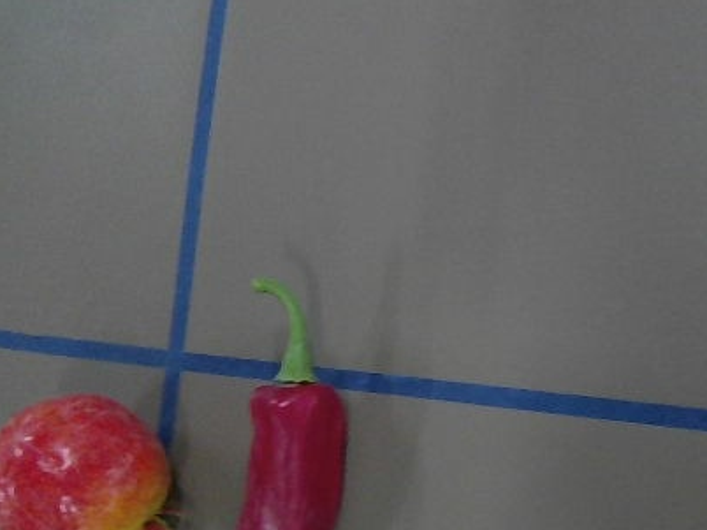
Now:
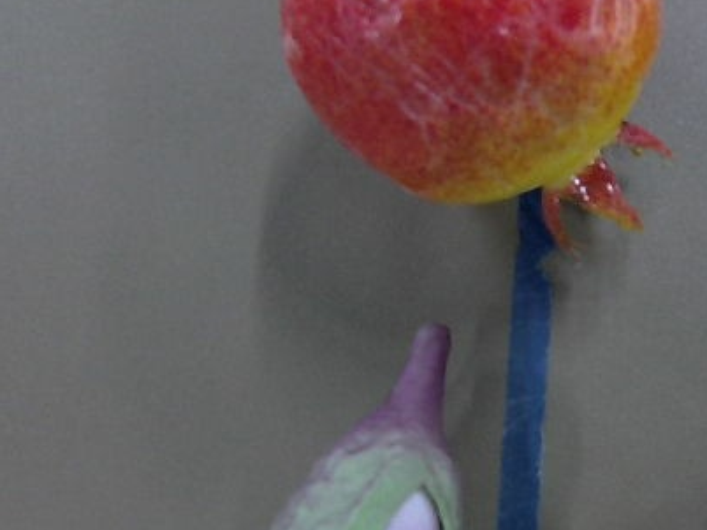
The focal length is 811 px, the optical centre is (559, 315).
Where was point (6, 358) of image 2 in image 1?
out of view
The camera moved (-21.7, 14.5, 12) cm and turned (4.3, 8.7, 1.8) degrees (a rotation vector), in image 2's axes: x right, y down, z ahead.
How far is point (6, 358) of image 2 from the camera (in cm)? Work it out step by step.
In image 1: out of view, so can't triangulate
Depth ~ 20.3 cm
